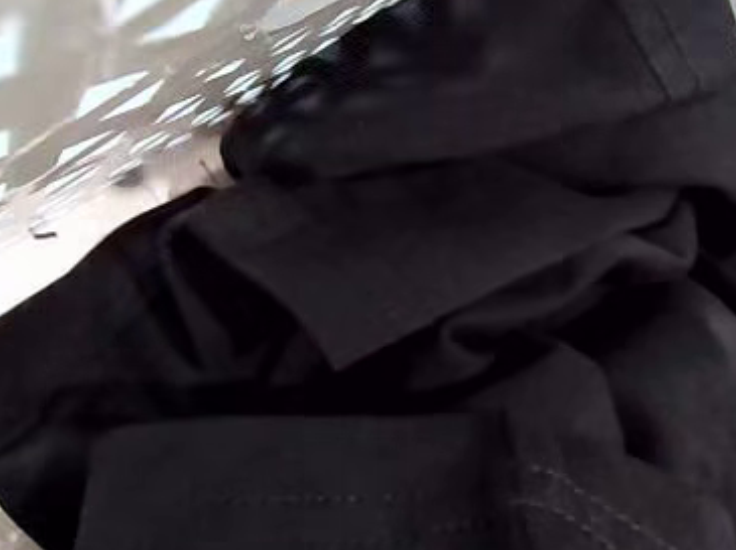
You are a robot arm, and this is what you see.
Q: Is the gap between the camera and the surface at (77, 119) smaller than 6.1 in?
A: yes
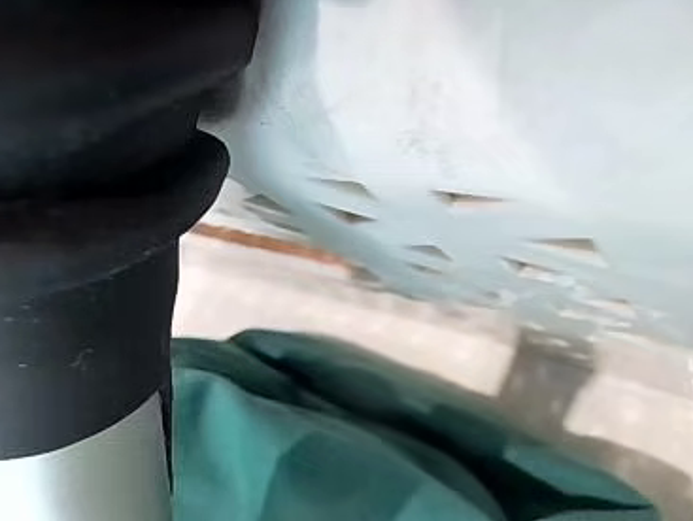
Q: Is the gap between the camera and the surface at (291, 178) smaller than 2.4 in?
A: no
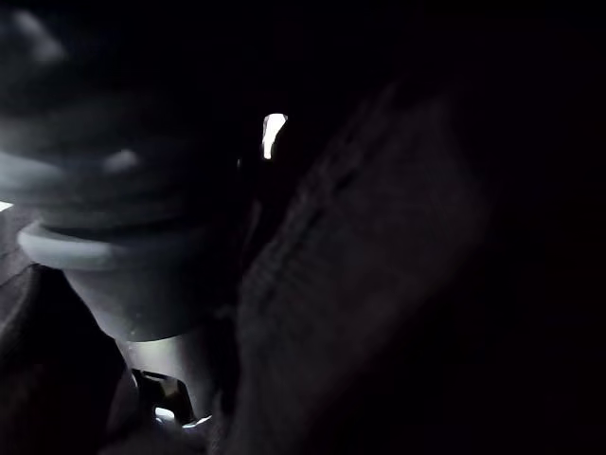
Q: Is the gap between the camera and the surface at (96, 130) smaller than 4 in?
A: yes
